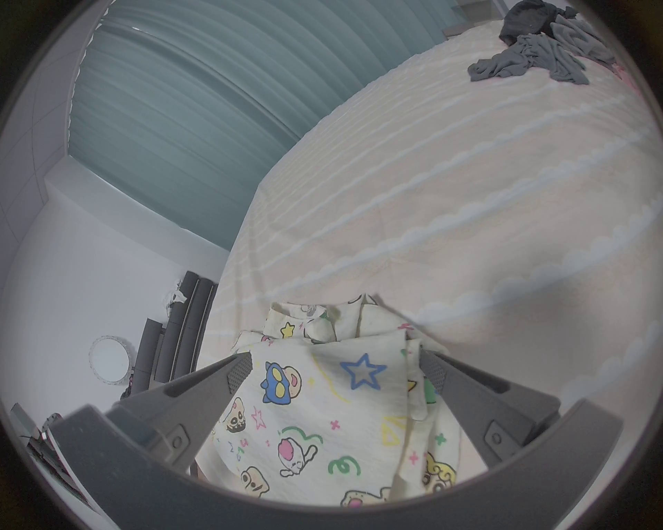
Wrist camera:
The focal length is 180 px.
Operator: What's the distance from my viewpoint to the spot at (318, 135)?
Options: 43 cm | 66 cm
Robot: 66 cm
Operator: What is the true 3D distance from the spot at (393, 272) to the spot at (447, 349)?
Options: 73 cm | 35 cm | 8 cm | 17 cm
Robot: 8 cm
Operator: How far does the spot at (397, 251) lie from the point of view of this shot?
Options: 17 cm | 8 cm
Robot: 17 cm
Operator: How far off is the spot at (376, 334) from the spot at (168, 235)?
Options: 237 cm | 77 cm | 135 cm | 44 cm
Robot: 237 cm
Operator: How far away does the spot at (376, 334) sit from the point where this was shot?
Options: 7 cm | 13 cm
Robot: 13 cm
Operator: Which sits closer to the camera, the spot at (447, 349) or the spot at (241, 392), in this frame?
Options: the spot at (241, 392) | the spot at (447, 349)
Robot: the spot at (447, 349)
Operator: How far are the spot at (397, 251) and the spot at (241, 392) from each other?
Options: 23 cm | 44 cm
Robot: 23 cm
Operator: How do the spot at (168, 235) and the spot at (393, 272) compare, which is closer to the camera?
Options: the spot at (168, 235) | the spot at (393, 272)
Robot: the spot at (393, 272)
